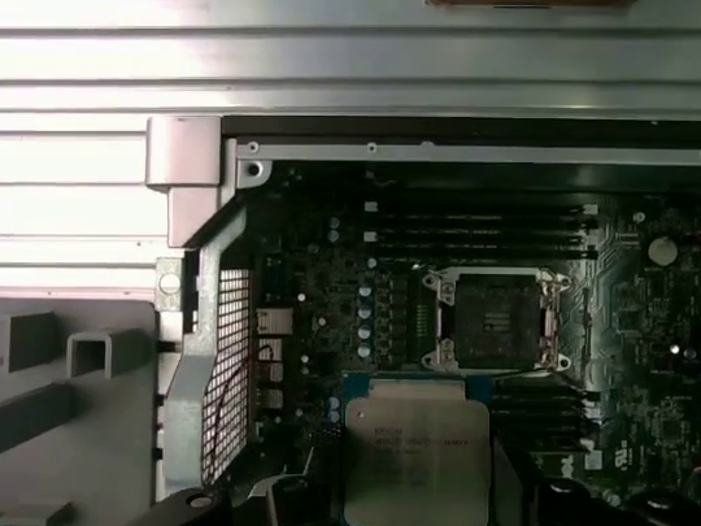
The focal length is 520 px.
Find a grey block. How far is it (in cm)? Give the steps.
Pixel: (116, 353)
Opposite edges: (66, 354), (149, 354)
Apparent size = 149 - 66 = 83 px
True size ~ 5.5 cm
Distance = focal length * true size / apparent size = 520 * 5.5 / 83 = 34.5 cm
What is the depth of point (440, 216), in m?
0.360
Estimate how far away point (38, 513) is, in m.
0.360
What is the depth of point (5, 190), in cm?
39.2
